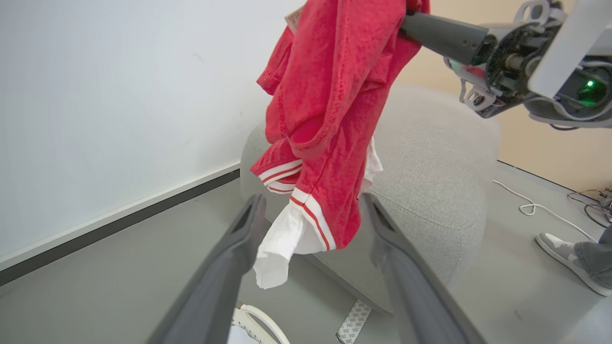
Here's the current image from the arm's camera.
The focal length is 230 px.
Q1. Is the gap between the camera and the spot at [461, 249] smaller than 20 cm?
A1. no

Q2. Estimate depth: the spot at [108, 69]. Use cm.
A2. 47.2 cm

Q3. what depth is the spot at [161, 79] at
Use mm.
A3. 561 mm

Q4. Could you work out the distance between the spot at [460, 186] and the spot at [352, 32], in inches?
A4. 16.7 in

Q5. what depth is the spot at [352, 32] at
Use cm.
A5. 13.1 cm

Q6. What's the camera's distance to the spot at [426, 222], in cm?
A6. 39.1 cm

